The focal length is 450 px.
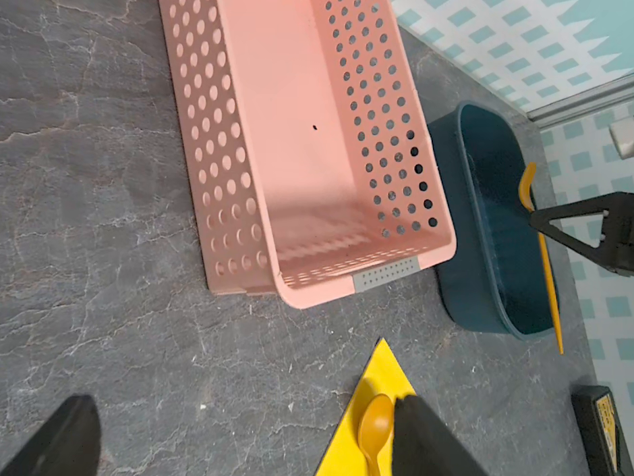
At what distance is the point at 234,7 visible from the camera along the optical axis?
37.7 cm

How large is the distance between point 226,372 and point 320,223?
149 mm

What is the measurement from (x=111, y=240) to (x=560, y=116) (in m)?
0.903

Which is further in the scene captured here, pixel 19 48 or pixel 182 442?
pixel 182 442

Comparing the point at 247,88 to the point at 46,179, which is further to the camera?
the point at 247,88

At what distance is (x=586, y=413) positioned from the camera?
72.5cm

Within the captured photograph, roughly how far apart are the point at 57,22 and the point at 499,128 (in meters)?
0.529

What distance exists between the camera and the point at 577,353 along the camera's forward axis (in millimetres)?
793

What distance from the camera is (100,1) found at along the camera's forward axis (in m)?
0.285

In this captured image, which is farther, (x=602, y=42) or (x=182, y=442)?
(x=602, y=42)

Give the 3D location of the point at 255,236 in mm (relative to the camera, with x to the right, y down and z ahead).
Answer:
(-38, -2, 268)

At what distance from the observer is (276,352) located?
355 millimetres

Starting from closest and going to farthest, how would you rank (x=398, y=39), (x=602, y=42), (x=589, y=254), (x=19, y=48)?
(x=19, y=48)
(x=398, y=39)
(x=589, y=254)
(x=602, y=42)

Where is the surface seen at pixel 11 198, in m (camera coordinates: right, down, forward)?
(-0.173, -0.020, 0.230)

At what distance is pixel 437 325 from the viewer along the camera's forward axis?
522 mm

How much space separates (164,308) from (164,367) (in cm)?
3.3

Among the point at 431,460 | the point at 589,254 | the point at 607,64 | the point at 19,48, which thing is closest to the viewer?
the point at 431,460

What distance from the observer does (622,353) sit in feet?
2.778

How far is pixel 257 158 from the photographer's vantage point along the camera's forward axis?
37.1cm

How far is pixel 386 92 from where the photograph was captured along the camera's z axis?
42.6 cm

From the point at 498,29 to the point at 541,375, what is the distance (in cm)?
45.9

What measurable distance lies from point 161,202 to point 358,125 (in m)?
0.223

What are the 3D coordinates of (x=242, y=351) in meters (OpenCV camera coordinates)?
(-0.055, 0.073, 0.332)
